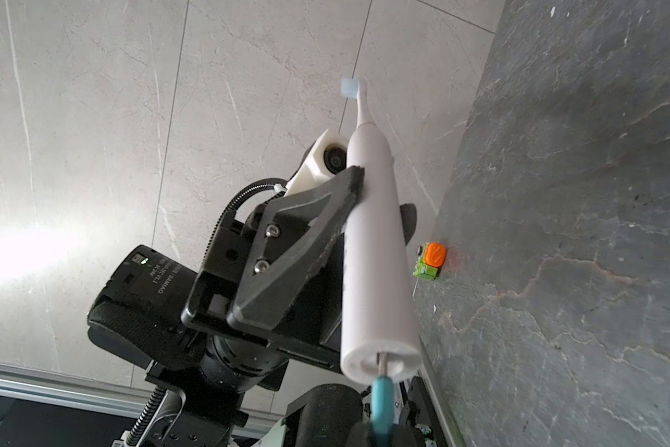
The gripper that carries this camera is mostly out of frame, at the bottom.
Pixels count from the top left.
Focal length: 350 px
1. Distance between end-effector fingertips and the teal charging plug at <382, 399>? Reply in plain English.
I estimate 1.4 cm.
